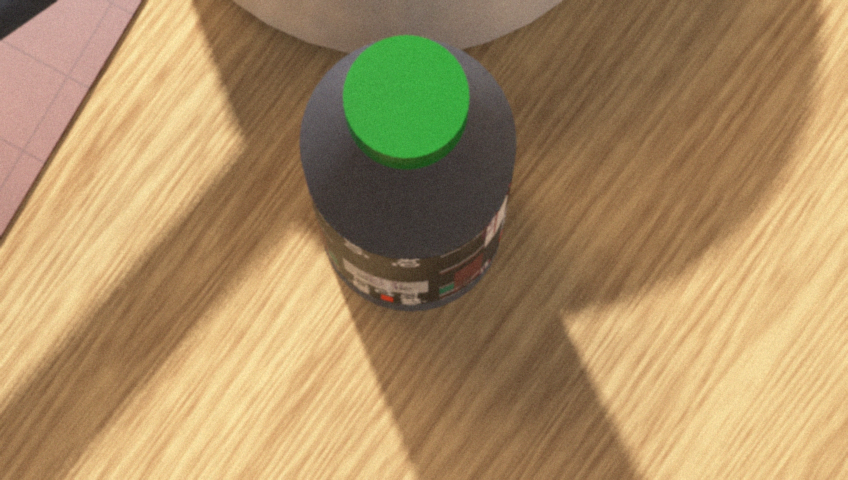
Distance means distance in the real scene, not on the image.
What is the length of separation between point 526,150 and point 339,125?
0.145 m

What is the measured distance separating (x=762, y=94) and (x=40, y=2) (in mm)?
231

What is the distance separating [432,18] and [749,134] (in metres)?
0.112

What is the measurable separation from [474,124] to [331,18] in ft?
0.375

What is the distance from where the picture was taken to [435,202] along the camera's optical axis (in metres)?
0.535

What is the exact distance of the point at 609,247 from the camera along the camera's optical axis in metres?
0.661

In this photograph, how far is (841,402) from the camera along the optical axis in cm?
65.2

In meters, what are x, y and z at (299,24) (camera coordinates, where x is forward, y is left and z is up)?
(0.651, 0.038, 0.066)

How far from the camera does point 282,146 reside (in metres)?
0.667

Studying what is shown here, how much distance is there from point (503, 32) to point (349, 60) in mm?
124

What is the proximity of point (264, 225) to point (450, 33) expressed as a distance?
0.083 meters

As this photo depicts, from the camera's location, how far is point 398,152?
1.655 ft

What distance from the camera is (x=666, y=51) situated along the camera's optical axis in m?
0.672

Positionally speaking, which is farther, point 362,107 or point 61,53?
point 61,53

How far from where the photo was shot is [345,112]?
50.6 centimetres

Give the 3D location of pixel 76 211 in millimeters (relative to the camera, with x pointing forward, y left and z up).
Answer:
(663, 108, 9)

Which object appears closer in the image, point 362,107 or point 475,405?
point 362,107

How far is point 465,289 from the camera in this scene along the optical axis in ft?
2.130

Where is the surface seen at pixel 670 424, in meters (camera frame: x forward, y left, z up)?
(0.651, -0.075, -0.056)

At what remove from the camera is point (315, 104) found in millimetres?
550
